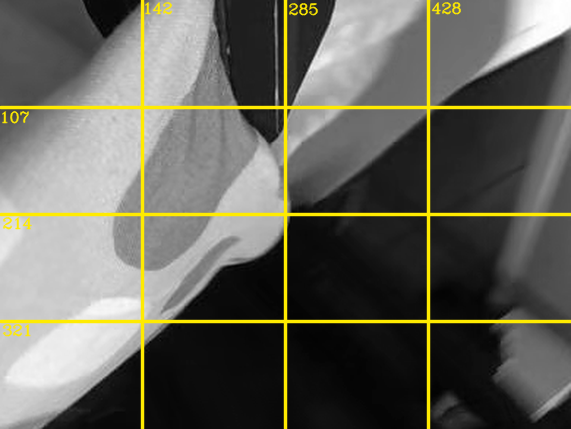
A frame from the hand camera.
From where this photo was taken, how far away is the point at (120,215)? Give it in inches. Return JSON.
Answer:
{"result_in": 3}
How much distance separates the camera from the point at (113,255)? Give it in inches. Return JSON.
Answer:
{"result_in": 3}
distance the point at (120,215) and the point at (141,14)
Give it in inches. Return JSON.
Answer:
{"result_in": 1}
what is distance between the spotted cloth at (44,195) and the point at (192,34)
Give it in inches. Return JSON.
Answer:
{"result_in": 1}
